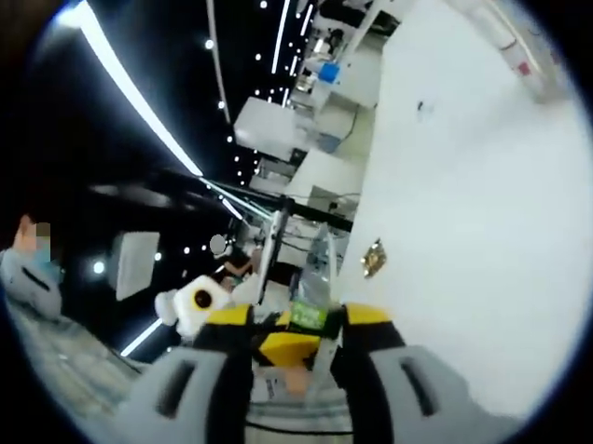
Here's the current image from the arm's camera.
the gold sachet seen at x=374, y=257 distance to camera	33.7 centimetres
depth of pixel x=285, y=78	456.4 centimetres
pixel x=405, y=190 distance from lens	30.3 centimetres
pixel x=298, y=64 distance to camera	436.9 centimetres
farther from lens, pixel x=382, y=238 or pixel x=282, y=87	pixel x=282, y=87
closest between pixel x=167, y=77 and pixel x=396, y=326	pixel x=396, y=326
